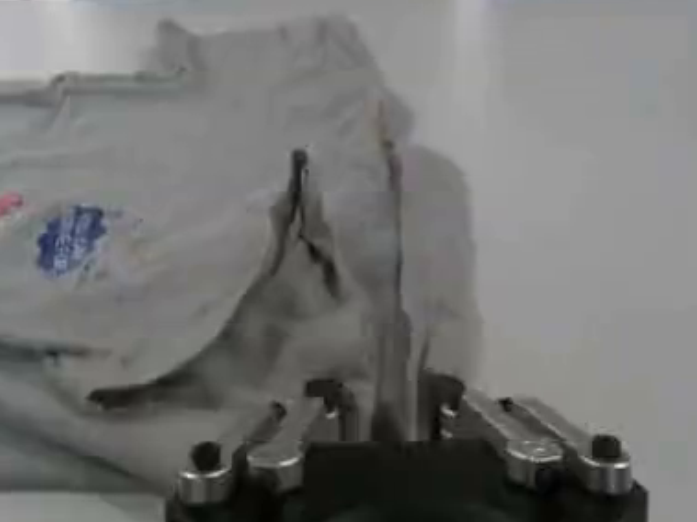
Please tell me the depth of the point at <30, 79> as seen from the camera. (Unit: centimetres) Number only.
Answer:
51.4
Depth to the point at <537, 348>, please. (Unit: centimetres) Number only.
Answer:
27.4
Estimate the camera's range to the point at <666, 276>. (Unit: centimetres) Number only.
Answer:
30.4
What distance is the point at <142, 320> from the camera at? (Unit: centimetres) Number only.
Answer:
28.7
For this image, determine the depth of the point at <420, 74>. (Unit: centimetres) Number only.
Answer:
48.2
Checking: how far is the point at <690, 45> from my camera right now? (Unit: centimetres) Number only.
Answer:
50.0
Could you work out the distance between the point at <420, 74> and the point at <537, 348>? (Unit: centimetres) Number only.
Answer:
28.2
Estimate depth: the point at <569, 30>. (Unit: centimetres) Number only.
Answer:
53.3
